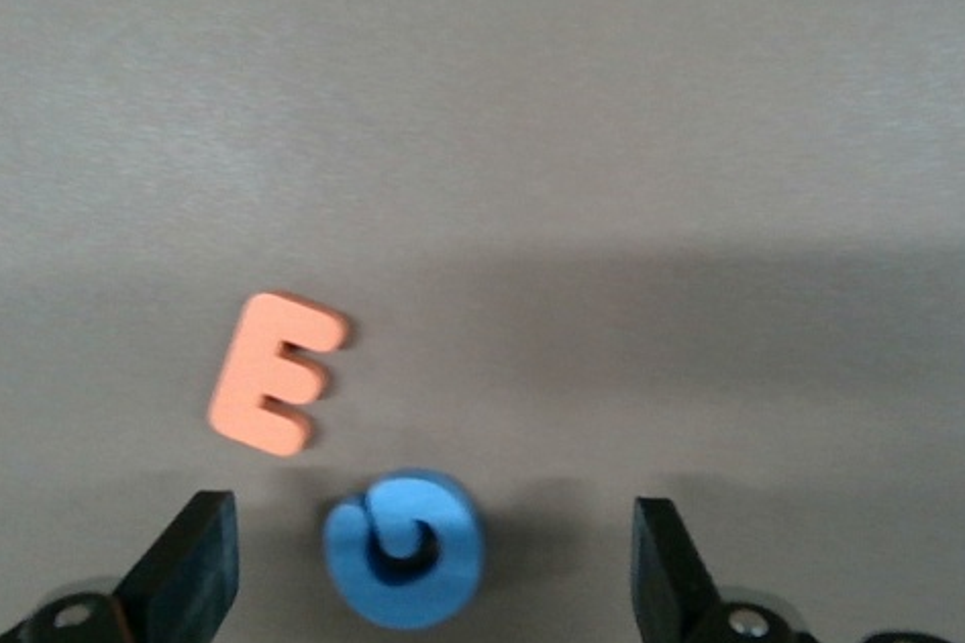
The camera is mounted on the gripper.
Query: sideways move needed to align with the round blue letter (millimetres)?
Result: Left by 6 millimetres.
